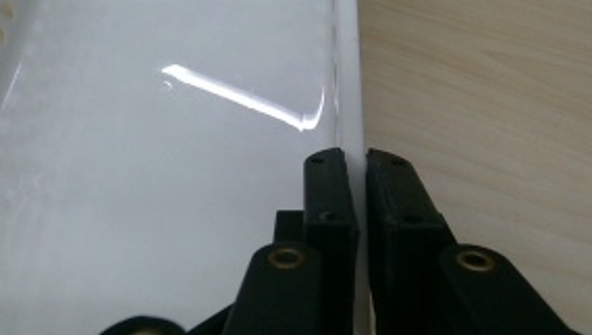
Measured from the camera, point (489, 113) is 190 millimeters away.
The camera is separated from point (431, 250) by 71 millimeters.
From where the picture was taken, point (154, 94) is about 204 millimeters away.
